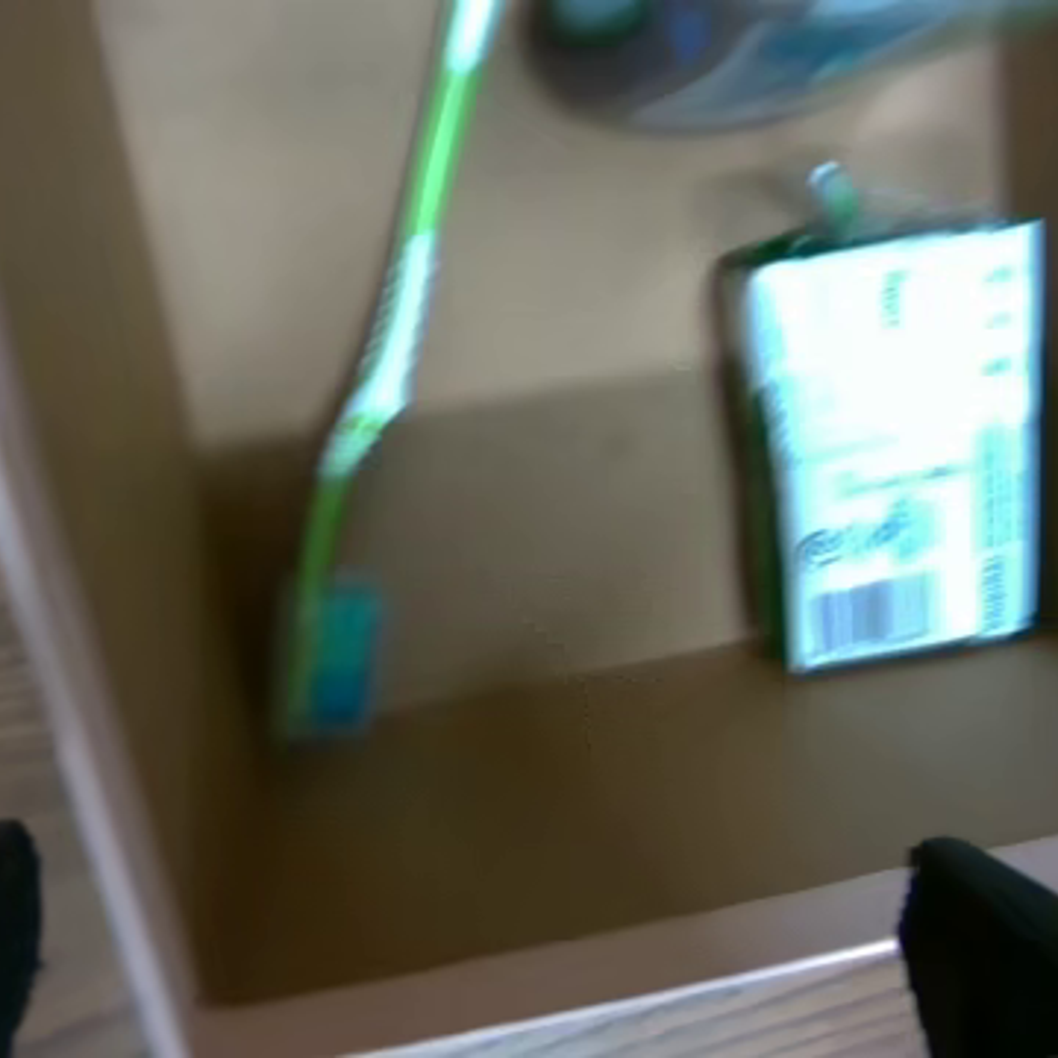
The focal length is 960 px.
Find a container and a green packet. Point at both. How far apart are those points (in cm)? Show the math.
Container: pixel (615, 824), depth ≈ 17.1 cm
Green packet: pixel (883, 327), depth ≈ 18.8 cm
Gap in the image plane ≈ 10.8 cm
Depth gap = 18.8 - 17.1 = 1.7 cm
Straight-line distance = √(gap in the image plane² + depth gap²) = √(10.8² + 1.7²) = 10.9 cm
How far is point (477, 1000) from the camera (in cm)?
13.6
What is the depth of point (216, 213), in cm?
19.2
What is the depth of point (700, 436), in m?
0.213
